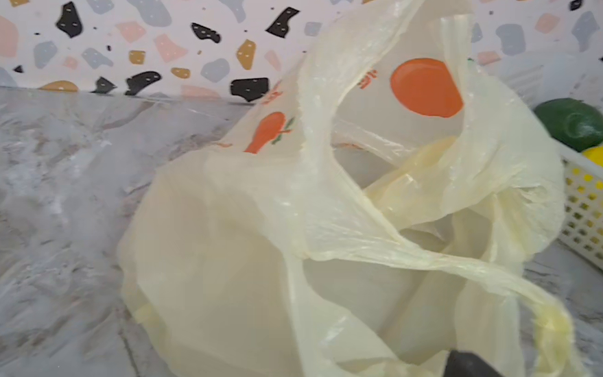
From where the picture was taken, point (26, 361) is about 0.308 m away.
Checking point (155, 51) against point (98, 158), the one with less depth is point (98, 158).
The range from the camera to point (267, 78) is 0.631 m.
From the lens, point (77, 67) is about 0.544 m away.
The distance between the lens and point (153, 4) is 0.522 m.
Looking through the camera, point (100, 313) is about 0.348 m away.
